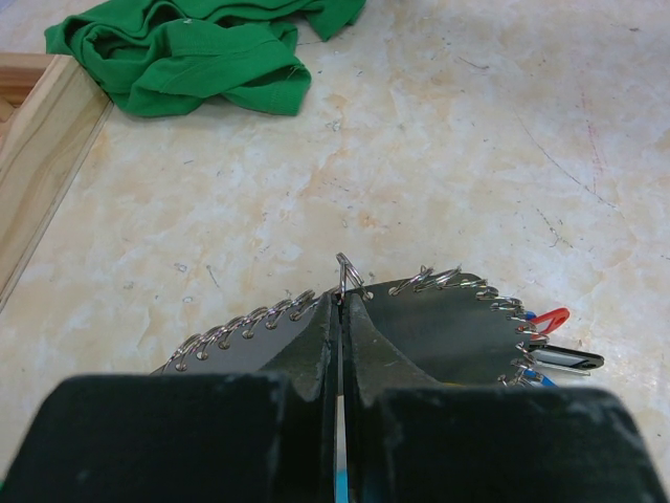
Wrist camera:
| camera-to-spot at pixel (188,36) distance | 0.285 metres. |
| estimated depth of the spot at pixel (331,44) | 0.356 metres. |
| depth of the spot at pixel (342,79) | 0.336 metres. |
| distance from camera to the spot at pixel (566,174) | 0.271 metres. |
